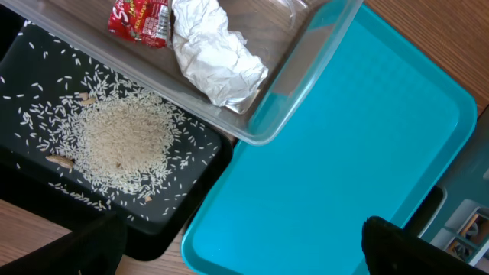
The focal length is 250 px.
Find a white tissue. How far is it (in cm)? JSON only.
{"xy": [219, 66], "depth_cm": 25.4}
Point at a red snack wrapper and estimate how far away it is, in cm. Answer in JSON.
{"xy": [140, 16], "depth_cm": 25.6}
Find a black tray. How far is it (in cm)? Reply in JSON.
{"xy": [27, 67], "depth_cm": 26.3}
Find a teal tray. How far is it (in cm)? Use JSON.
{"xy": [355, 160], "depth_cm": 36.3}
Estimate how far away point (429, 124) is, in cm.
37.1
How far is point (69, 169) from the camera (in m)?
0.294
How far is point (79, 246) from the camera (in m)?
0.069
